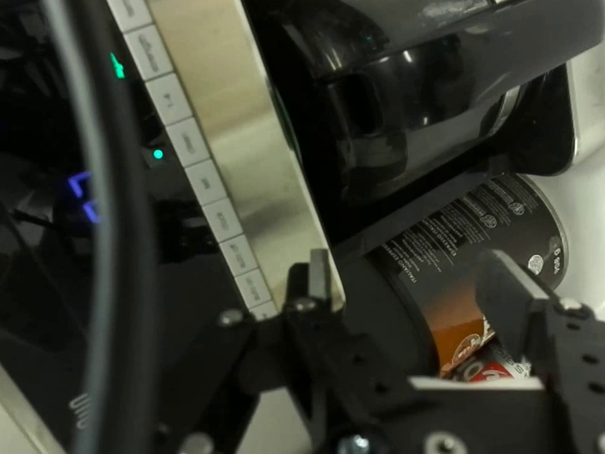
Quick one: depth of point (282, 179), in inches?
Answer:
7.5 in.
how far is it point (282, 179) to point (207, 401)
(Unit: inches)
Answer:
4.5 in.
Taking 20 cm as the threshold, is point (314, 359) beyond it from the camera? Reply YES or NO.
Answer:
NO.
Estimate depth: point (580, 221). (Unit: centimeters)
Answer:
35.0 cm.
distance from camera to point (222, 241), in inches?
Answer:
7.2 in.
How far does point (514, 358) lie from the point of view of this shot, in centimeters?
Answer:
13.7 cm.
